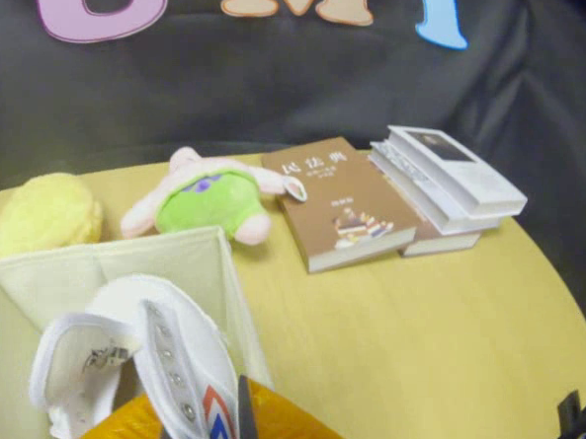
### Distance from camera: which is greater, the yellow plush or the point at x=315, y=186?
point at x=315, y=186

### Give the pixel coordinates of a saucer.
Not in view.

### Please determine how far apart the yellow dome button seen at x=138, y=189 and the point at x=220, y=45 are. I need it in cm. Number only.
No yellow dome button in this image.

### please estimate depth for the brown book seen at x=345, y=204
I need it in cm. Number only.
47.9

